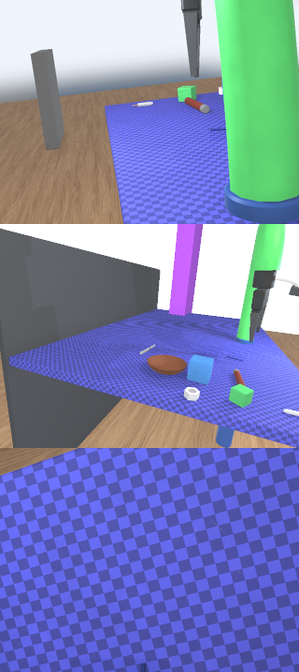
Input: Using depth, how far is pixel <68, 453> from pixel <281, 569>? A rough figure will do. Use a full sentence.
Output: In the real scene, pixel <68, 453> and pixel <281, 569> are separated by 19 centimeters, point to point.
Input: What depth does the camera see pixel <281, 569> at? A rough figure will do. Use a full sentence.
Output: Seen from the camera, pixel <281, 569> lies at a depth of 25 centimeters.
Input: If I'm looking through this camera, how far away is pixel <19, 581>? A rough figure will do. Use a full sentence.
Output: Seen from the camera, pixel <19, 581> lies at a depth of 26 centimeters.
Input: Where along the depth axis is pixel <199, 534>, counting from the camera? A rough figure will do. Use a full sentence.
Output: In this image, the depth of pixel <199, 534> is roughly 25 centimeters.
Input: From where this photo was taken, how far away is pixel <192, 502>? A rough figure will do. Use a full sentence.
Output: Seen from the camera, pixel <192, 502> lies at a depth of 25 centimeters.
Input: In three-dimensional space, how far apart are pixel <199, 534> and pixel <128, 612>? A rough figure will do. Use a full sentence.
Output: A string stretched from pixel <199, 534> to pixel <128, 612> would measure 9 centimeters.
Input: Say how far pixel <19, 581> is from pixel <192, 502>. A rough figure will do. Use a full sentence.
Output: A string stretched from pixel <19, 581> to pixel <192, 502> would measure 16 centimeters.
